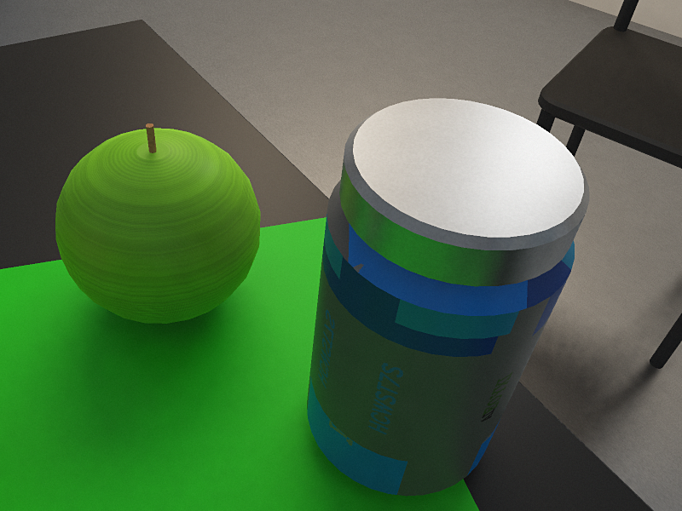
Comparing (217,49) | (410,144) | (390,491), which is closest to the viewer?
(410,144)

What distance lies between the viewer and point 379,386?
17.5 cm

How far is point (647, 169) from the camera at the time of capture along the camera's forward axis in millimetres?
1860

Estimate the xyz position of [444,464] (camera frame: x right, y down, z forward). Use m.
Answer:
(0.031, 0.063, 0.198)

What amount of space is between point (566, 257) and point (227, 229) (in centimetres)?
11.3

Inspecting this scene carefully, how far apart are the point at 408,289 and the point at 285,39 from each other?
86.79 inches

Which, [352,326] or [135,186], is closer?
[352,326]

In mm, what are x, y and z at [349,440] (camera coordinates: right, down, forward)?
(3, 56, 199)

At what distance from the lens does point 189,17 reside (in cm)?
227.1

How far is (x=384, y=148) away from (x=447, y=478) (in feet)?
0.357

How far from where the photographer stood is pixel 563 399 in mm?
1262

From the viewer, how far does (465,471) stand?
21.2 centimetres

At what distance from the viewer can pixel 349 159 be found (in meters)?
0.156

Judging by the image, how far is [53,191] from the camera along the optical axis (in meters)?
0.308

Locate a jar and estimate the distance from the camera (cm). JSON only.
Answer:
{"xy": [436, 286], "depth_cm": 15.0}

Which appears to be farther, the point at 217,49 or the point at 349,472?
the point at 217,49

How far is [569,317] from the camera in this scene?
1.420 metres

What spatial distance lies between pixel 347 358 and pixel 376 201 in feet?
0.169
